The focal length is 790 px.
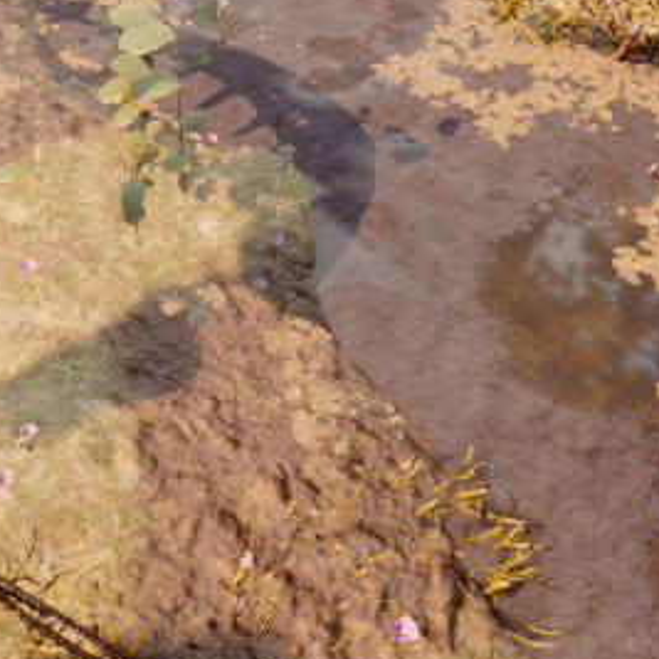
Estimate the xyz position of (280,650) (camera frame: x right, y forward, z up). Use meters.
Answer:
(-0.42, 6.26, -2.49)

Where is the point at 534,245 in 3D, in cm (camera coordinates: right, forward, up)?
(232, 952, 100)

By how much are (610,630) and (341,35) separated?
30.6 ft

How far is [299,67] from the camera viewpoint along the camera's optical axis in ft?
38.8

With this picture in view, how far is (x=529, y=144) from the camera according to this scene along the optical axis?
10.8m

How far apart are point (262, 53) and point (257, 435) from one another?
7054 mm

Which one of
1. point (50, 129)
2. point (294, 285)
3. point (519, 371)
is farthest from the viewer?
point (50, 129)

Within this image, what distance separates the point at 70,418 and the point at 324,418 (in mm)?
2387

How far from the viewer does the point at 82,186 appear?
9356 millimetres

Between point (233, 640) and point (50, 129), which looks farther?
point (50, 129)

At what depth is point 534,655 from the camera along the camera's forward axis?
6509mm

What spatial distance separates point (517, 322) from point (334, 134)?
12.5 ft

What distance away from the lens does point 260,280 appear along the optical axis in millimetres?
8469

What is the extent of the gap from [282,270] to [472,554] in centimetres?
369

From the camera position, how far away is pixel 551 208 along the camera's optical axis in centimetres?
995

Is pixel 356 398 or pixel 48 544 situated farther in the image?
pixel 356 398

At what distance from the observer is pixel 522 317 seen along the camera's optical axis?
879 cm

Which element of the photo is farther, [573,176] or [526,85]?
[526,85]

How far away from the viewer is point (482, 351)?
8.45 metres

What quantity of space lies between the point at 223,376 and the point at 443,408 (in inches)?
85.9

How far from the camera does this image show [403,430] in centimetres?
763

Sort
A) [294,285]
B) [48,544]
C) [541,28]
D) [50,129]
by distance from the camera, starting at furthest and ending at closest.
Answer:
[541,28]
[50,129]
[294,285]
[48,544]

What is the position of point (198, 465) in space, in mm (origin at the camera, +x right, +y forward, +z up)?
(-1219, 7120, -1218)
